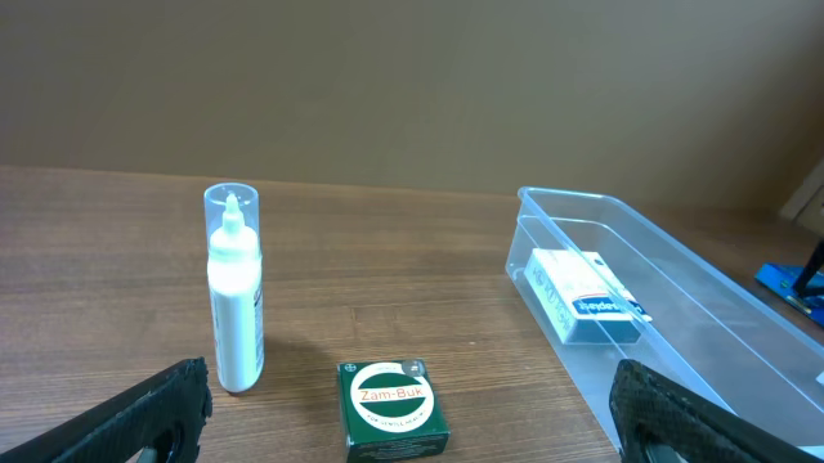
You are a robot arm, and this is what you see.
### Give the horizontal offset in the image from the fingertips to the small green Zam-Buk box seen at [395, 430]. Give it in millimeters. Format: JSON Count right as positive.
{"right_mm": -10}

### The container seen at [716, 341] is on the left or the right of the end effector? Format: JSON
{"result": "right"}

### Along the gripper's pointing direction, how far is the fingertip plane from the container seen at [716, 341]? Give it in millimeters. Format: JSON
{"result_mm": 206}

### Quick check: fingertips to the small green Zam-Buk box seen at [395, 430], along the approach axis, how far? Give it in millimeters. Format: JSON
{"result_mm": 106}

